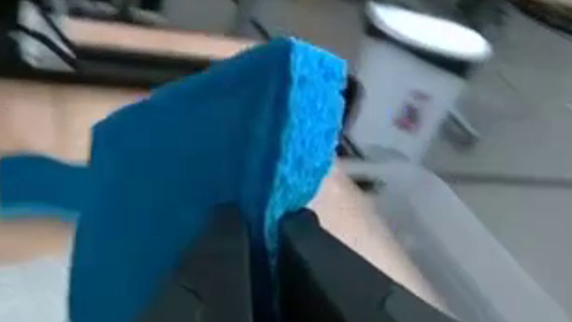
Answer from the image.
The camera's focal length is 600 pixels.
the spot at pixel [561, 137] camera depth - 345.0 centimetres
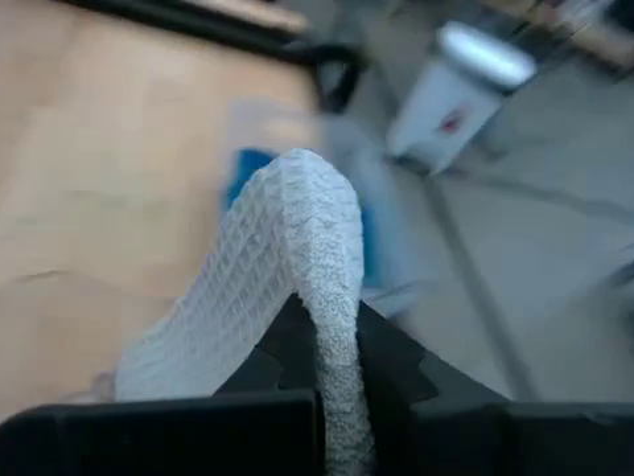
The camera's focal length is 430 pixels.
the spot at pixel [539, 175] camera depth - 279.0 centimetres
